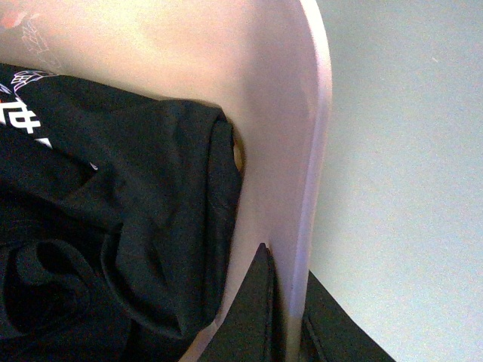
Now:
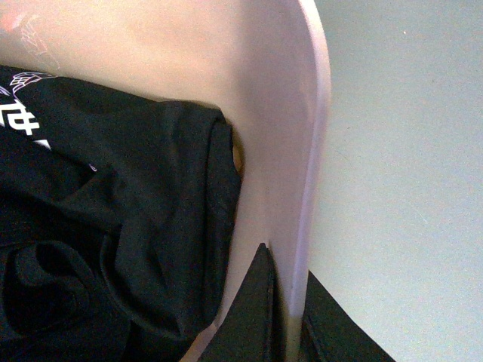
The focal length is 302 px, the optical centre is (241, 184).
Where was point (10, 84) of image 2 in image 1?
[12, 82]
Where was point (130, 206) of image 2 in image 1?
[129, 204]
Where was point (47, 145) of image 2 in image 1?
[49, 144]
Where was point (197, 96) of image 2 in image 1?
[197, 93]
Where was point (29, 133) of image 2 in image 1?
[30, 131]
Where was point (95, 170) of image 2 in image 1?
[96, 168]
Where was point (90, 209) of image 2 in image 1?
[89, 207]
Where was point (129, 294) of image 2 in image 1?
[128, 293]
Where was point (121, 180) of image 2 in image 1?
[121, 178]
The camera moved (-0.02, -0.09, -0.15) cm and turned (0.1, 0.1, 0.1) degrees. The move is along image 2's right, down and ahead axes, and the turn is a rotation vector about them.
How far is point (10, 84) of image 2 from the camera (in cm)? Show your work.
Same point in image 1: (12, 82)
Lens distortion: small
Corrected for the turn = (12, 82) rotated by (-0.1, -0.1, -0.1) degrees = (11, 83)
Disparity in x = 11 − 10 = 1 px, too small to triangulate
Depth by eye ≈ 21.4 cm
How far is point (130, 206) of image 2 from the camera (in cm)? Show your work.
Same point in image 1: (129, 204)
Lens distortion: small
Corrected for the turn = (129, 204) rotated by (-0.1, -0.1, -0.1) degrees = (128, 205)
Disparity in x = 128 − 130 = -2 px, too small to triangulate
Depth by eye ≈ 20.6 cm
